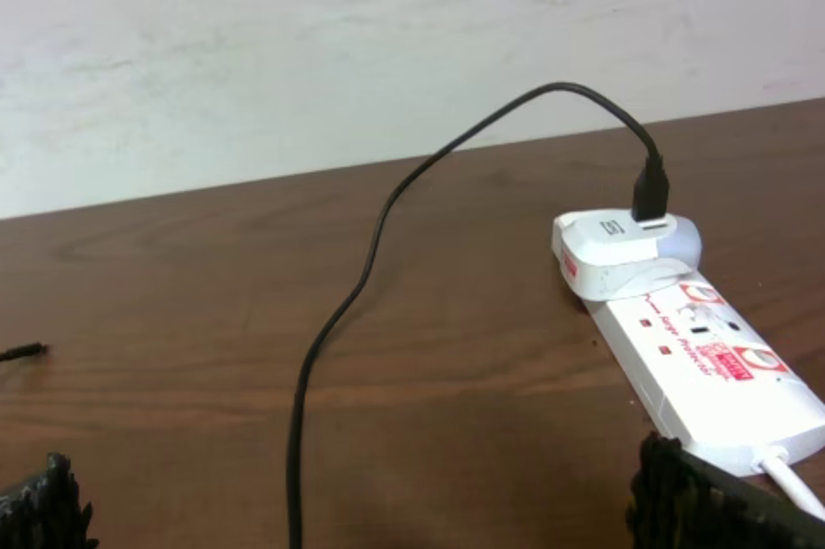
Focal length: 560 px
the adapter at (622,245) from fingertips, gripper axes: 150mm to the right, 24mm down, 219mm forward.
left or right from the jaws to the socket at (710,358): Right.
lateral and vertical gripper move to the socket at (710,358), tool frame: 175mm to the right, 62mm down.
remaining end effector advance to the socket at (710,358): 162mm.
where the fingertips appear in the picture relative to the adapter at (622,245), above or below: Below.
